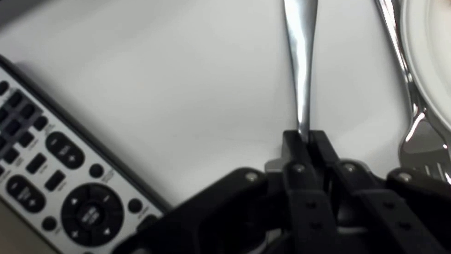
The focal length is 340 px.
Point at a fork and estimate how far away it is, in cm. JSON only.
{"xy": [389, 18], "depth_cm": 18.5}
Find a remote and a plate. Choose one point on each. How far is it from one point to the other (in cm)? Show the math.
Remote: pixel (51, 156), depth ≈ 16.4 cm
Plate: pixel (414, 37), depth ≈ 17.3 cm
Gap in the image plane ≈ 19.1 cm
Depth gap = 17.3 - 16.4 = 0.9 cm
Straight-line distance = √(gap in the image plane² + depth gap²) = √(19.1² + 0.9²) = 19.1 cm
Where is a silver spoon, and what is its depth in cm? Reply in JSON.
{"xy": [302, 28], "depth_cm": 18.4}
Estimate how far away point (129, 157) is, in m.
0.185
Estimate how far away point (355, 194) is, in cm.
10.6
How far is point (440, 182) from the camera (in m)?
0.118
